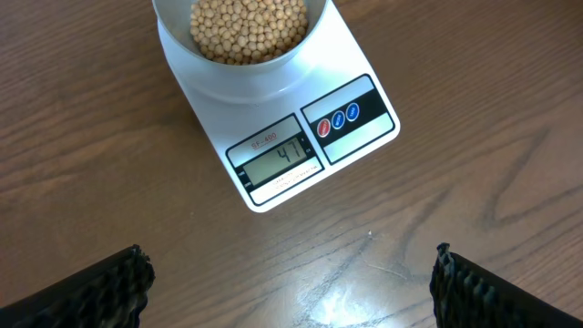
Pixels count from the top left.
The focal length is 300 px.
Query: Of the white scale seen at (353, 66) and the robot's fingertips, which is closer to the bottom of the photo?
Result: The robot's fingertips
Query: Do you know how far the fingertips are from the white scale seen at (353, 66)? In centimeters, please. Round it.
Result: About 21 cm
